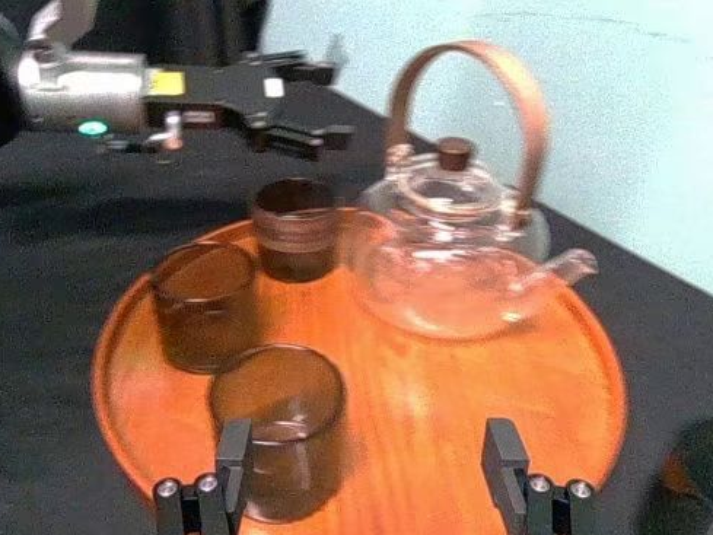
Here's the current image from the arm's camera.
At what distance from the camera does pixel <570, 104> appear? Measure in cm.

Roughly 54.8 cm from the viewpoint.

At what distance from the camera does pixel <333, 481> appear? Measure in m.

That's 0.285 m.

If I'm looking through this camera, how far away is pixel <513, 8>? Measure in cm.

About 57.6 cm.

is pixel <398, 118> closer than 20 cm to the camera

no

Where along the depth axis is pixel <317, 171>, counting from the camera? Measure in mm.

643 mm or so.

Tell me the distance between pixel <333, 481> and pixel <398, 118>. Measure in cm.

Close to 25.5 cm.

